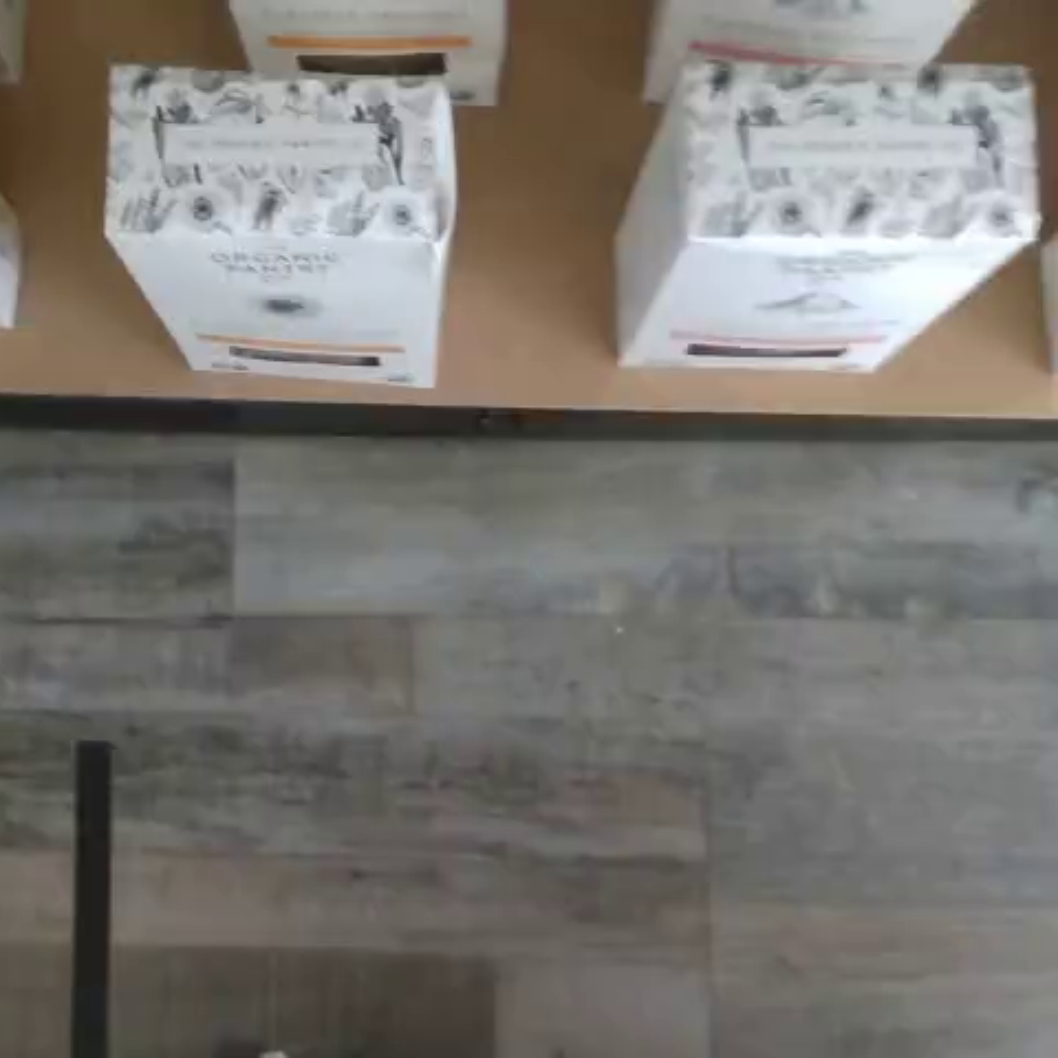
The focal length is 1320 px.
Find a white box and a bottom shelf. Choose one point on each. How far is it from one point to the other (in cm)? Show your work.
White box: at (283, 219), depth ≈ 47.1 cm
Bottom shelf: at (532, 331), depth ≈ 65.2 cm
Difference across the image ≈ 11.1 cm
Depth difference = 65.2 − 47.1 = 18.1 cm
Straight-line distance = √(difference across the image² + depth difference²) = √(11.1² + 18.1²) = 21.2 cm
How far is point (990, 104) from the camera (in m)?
0.467
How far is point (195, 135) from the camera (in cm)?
47.4
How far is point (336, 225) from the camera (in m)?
0.471
